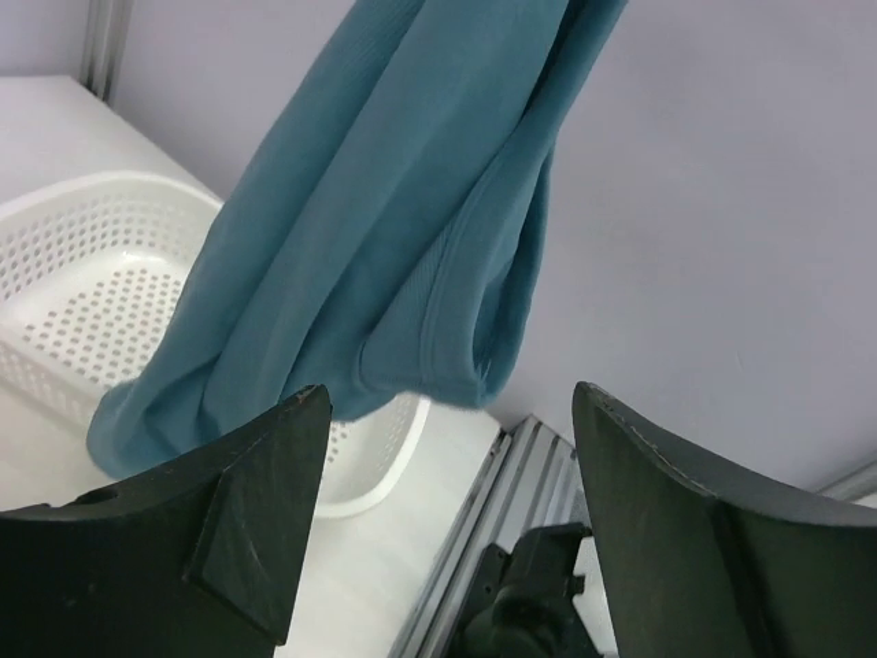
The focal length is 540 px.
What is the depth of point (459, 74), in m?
0.15
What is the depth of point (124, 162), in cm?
62.5
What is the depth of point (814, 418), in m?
0.56
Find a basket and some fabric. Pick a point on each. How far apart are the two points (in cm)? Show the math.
Basket: pixel (99, 250), depth ≈ 49.6 cm
Fabric: pixel (366, 267), depth ≈ 19.0 cm
Difference in the image plane ≈ 30.1 cm
Depth difference = 49.6 - 19.0 = 30.6 cm
Straight-line distance = sqrt(difference in the image plane^2 + depth difference^2) = sqrt(30.1^2 + 30.6^2) = 42.9 cm
